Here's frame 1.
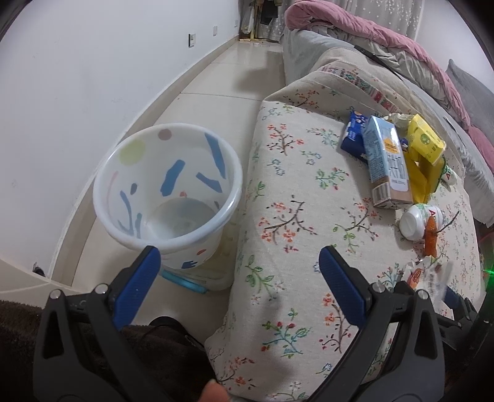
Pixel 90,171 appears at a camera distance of 43.8 cm.
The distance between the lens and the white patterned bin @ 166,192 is 36.2 cm.
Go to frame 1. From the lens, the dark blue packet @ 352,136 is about 22.2 cm away.
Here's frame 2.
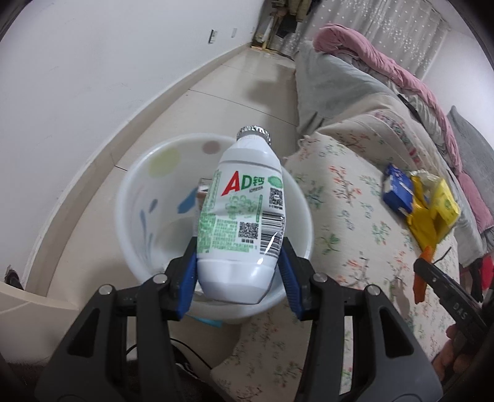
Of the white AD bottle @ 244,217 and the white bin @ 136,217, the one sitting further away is the white bin.
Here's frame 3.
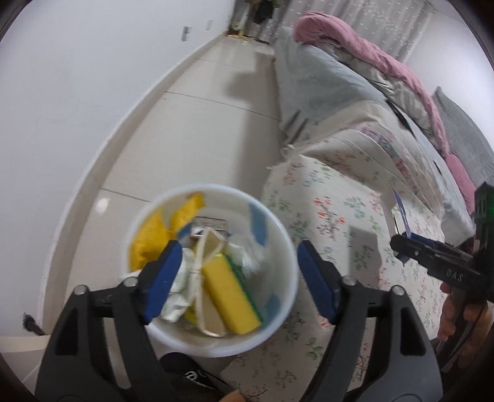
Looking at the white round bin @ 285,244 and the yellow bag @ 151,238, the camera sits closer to the yellow bag.
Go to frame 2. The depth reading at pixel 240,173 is 11.1 cm.
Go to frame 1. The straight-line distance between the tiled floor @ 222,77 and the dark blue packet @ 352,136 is 110.1 cm.
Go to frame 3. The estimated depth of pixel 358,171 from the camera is 28.2 cm.
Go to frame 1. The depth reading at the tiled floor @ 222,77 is 105.4 cm.
